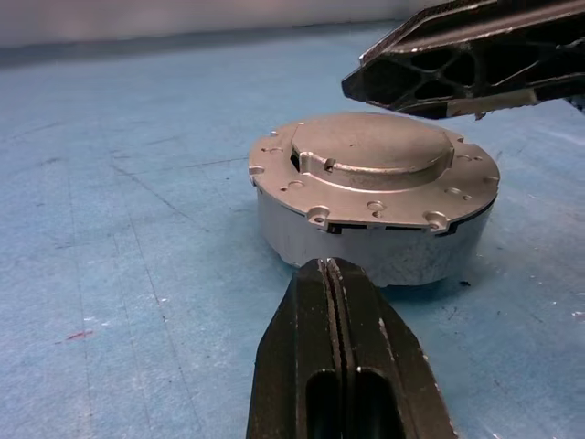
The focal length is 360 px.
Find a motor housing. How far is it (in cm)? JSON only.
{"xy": [366, 245], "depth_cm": 11.7}
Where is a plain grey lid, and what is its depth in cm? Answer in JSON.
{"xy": [374, 152], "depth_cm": 13.7}
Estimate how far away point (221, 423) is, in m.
0.103
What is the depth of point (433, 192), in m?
0.126
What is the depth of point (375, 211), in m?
0.115
